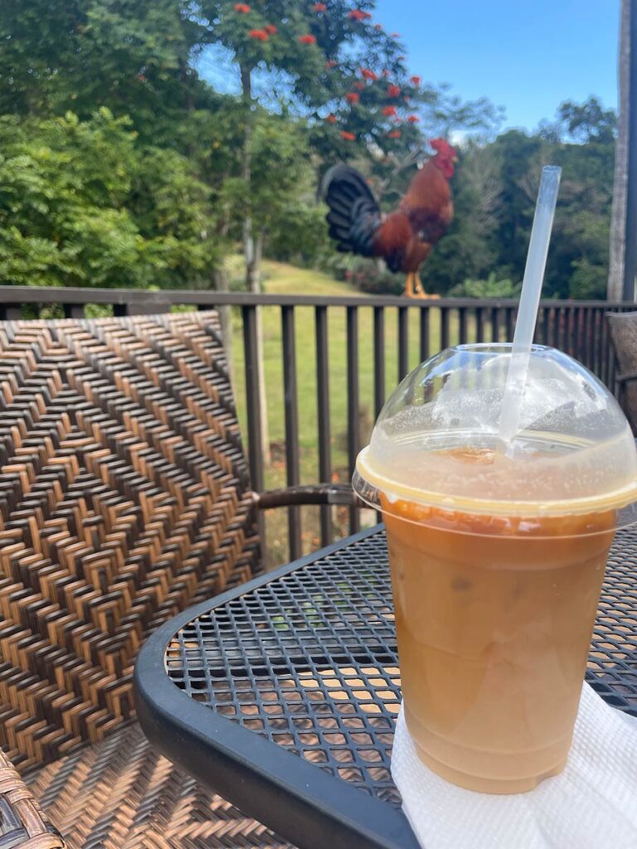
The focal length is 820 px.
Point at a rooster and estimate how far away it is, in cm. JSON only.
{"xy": [397, 225], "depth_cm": 248.2}
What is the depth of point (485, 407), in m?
0.740
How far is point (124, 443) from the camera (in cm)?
90.2
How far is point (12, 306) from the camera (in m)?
0.984
